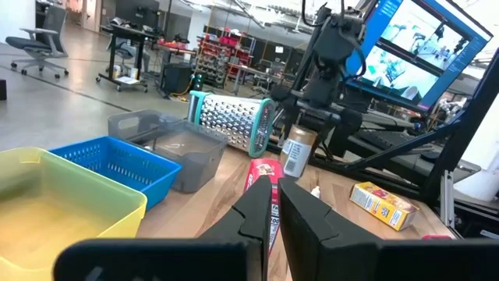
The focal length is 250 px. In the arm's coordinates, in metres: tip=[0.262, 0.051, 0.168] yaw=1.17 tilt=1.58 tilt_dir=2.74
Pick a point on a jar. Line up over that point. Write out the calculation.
Jar: pixel (295, 153)
Where the gripper would land: below the image
Error right in the image ≈ 0.110 m
Error up in the image ≈ 0.383 m
Image right, in the arm's axes = (cos(yaw), sin(yaw)) = (cos(1.17), sin(1.17)) = (0.390, 0.921)
Image up, in the arm's axes = (-sin(yaw), cos(yaw)) = (-0.921, 0.390)
Move = error right * image right + error up * image up = 0.110 * (0.390, 0.921) + 0.383 * (-0.921, 0.390) = (-0.310, 0.251) m
Goal = tip + move = (0.262, 0.051) + (-0.310, 0.251) = (-0.048, 0.302) m
Distance to move = sqrt((-0.310)^2 + 0.251^2) = 0.399 m
Lined up to begin with (within 0.02 m)? 0.399 >= 0.02, so no
